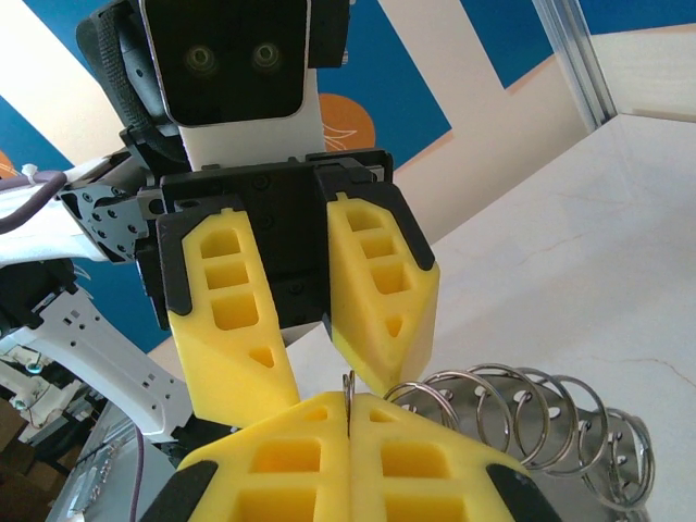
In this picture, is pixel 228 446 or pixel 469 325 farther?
pixel 469 325

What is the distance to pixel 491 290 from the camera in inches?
22.44

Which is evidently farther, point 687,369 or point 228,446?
point 687,369

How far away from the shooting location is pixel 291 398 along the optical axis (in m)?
0.09

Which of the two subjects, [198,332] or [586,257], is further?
[586,257]

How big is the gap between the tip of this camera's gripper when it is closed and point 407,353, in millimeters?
21

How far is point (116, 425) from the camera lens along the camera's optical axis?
974mm

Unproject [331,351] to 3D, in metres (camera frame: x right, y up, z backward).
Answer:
(-0.024, -0.147, -0.691)

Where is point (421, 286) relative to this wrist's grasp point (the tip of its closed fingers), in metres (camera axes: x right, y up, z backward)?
(0.019, 0.027, -0.024)

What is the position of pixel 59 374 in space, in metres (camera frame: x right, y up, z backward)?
(-0.849, -0.337, -1.254)

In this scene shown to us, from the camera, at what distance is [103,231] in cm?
25.0

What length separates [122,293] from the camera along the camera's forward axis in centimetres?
77.2

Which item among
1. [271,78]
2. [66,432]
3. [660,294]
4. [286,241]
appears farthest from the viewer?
[66,432]

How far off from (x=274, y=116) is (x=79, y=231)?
0.20m

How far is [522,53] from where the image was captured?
70.4cm

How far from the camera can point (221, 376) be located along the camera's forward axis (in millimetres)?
101

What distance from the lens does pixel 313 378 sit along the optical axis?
2.177ft

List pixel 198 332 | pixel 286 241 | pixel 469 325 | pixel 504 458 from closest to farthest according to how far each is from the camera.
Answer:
pixel 504 458, pixel 198 332, pixel 286 241, pixel 469 325

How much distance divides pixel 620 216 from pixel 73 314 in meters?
0.64

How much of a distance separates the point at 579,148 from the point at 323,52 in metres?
0.69

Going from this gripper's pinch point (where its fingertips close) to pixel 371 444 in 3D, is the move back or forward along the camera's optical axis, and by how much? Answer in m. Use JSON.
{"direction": "back", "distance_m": 0.025}

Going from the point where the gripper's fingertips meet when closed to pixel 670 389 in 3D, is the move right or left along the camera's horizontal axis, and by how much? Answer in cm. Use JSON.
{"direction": "right", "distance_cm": 26.6}

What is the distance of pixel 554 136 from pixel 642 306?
45.2cm

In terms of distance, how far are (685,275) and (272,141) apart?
447 millimetres

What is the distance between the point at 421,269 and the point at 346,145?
0.63 m

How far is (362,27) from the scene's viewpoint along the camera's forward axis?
0.66 m

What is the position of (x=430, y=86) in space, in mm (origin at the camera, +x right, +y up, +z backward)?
(140, 289, -705)
